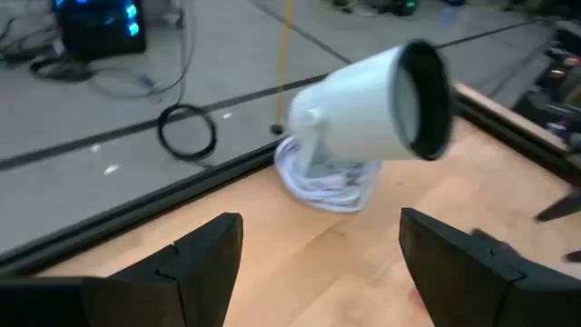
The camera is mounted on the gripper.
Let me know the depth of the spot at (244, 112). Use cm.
184.8 centimeters.
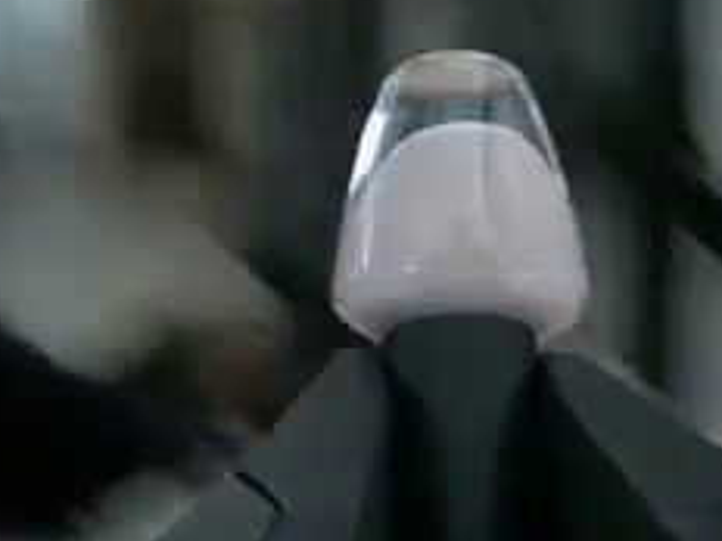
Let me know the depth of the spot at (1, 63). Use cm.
352.8 centimeters.
